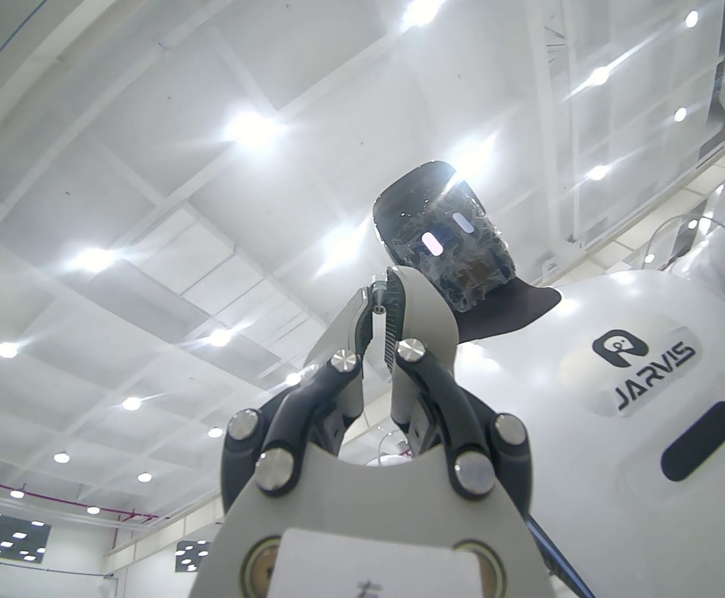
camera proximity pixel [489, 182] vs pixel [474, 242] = pixel [474, 242]
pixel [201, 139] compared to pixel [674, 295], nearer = pixel [674, 295]
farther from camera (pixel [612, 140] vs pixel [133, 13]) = pixel [612, 140]
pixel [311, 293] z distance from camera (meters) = 3.8
